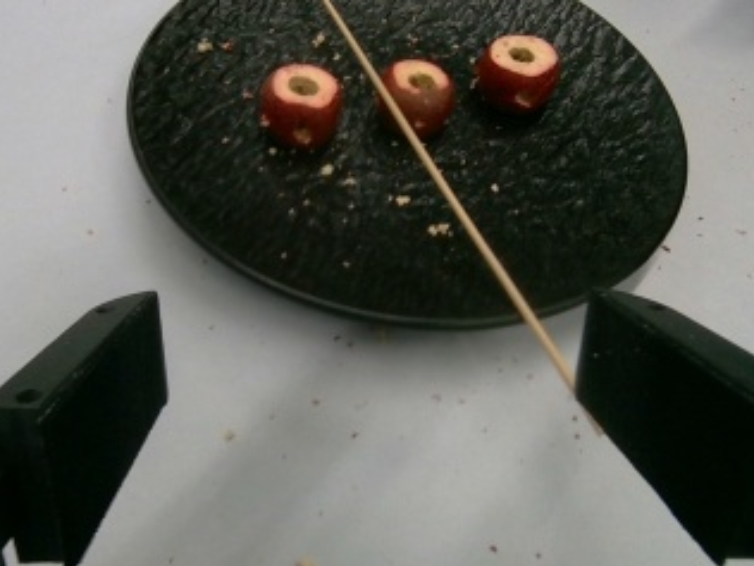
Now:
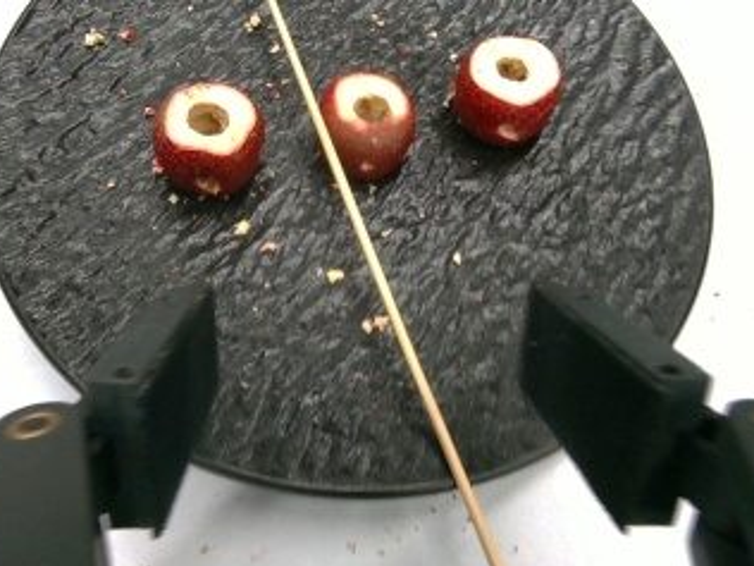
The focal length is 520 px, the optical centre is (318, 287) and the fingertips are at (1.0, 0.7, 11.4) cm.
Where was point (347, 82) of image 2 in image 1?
[401, 64]
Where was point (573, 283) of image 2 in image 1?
[587, 200]
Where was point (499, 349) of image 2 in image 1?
[537, 240]
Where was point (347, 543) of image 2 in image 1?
[432, 394]
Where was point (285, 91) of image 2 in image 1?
[347, 84]
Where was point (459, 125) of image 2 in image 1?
[483, 102]
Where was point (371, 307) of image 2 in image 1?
[433, 220]
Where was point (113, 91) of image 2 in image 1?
[220, 82]
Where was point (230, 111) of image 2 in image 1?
[318, 82]
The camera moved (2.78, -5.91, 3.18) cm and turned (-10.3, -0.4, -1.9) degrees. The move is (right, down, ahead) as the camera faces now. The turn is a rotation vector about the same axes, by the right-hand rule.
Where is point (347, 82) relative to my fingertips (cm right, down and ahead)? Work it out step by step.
Same point in image 1: (401, 64)
Lens distortion: small
Corrected for the turn = (401, 64) rotated by (10.3, 0.4, 1.9) degrees = (423, -54)
Disparity in y = -54 - 82 = -136 px
Pixels from centre = -54 - 287 = -341 px
Depth = (focal length * move down - pixels from centre * move ahead) / disparity = (520 * (-5.91) - (-341) * 3.18) / (-136) = (-3073.2 - (-1084.38)) / (-136) = -1988.82 / (-136) = 14.6 cm
Right of the camera = (x - centre x) * depth / focal length = (347 - 318) * 14.6 / 520 = 0.8 cm
Down from the camera = (y - centre y) * depth / focal length = (82 - 287) * 14.6 / 520 = -5.8 cm
From the fingertips = (right, down, depth) - fingertips = (0.8, -5.8, 14.6) - (1.0, 0.7, 11.4) = (-0.2, -6.5, 3.2) cm
Between the fingers? no
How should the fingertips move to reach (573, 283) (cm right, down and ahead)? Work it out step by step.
Same point in image 1: (587, 200)
Lens distortion: small
Corrected for the turn = (587, 200) rotated by (10.3, 0.4, 1.9) degrees = (609, 109)
Disparity in y = 109 - 283 = -174 px
Pixels from centre = 109 - 287 = -178 px
Depth = (focal length * move down - pixels from centre * move ahead) / disparity = (520 * (-5.91) - (-178) * 3.18) / (-174) = (-3073.2 - (-566.04)) / (-174) = -2507.16 / (-174) = 14.4 cm
Right of the camera = (x - centre x) * depth / focal length = (573 - 318) * 14.4 / 520 = 7.1 cm
Down from the camera = (y - centre y) * depth / focal length = (283 - 287) * 14.4 / 520 = -0.1 cm
From the fingertips = (right, down, depth) - fingertips = (7.1, -0.1, 14.4) - (1.0, 0.7, 11.4) = (6.1, -0.8, 3.0) cm
Between the fingers? no
